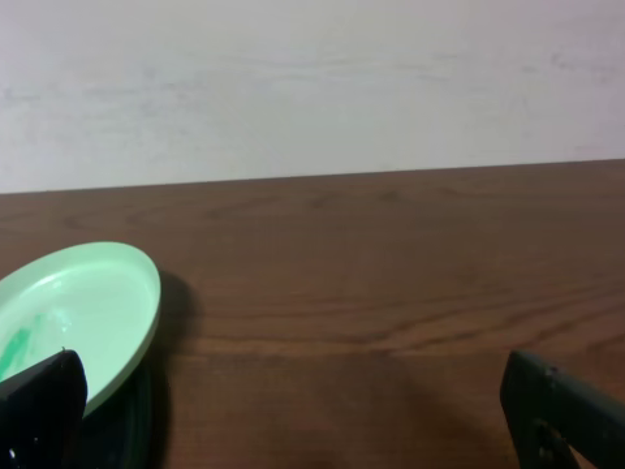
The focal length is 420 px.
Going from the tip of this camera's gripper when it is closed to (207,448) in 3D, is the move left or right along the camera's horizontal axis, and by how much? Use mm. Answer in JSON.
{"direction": "left", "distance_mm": 59}

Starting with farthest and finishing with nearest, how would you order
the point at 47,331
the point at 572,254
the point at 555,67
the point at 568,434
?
the point at 555,67 > the point at 572,254 > the point at 47,331 > the point at 568,434

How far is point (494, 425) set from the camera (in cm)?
26.8

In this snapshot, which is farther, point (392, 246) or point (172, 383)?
point (392, 246)

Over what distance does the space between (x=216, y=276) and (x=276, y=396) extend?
15.9cm

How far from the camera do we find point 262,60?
0.539 m

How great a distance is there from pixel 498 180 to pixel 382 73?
8.19 inches

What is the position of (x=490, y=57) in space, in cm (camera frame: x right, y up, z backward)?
(22.3, 22.2, -54.3)

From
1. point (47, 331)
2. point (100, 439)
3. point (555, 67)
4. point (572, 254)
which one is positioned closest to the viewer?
point (100, 439)

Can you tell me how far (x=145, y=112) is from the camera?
57.0 cm

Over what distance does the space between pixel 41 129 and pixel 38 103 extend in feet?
0.125

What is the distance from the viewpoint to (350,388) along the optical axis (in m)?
0.296

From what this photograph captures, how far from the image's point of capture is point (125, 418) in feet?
0.871

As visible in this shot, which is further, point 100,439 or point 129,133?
point 129,133

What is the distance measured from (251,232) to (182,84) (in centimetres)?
23.2

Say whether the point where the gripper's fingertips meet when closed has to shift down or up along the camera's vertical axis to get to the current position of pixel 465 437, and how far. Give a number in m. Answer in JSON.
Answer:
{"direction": "down", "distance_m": 0.089}

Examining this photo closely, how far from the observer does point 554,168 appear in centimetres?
59.7

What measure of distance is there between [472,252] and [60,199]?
559 millimetres

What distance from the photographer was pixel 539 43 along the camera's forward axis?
21.07 inches

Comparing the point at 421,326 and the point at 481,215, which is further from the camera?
the point at 481,215

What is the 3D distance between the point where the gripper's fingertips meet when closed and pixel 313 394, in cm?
21.3

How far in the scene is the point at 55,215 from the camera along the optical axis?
0.555m

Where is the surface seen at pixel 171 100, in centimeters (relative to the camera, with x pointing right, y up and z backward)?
(-19.3, 18.2, -56.3)

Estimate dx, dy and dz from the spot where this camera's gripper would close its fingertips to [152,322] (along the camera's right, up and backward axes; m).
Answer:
(-0.106, -0.027, -0.195)

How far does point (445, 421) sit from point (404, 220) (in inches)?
10.22

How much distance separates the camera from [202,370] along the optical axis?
0.314m

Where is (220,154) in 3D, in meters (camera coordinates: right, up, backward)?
(-0.133, 0.115, -0.602)
